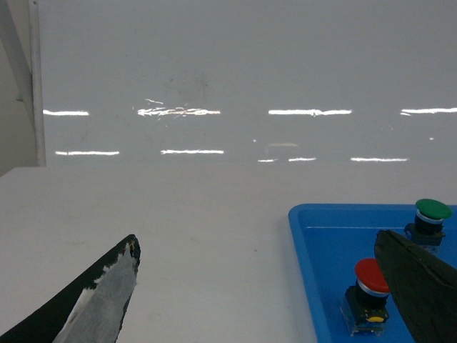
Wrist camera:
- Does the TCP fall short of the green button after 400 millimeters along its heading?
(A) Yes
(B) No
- (B)
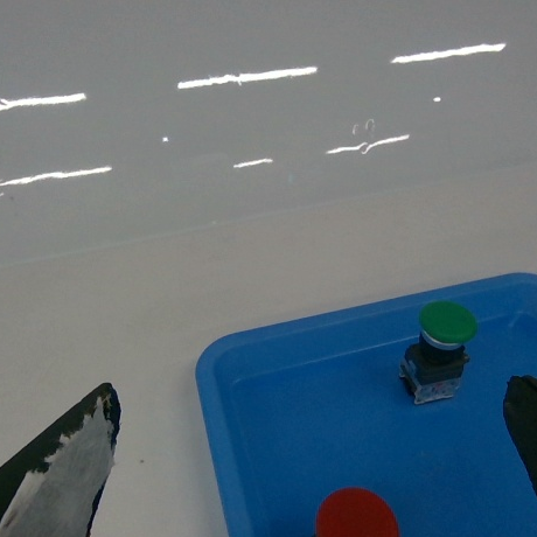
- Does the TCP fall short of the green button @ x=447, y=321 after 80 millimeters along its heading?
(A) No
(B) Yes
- (B)
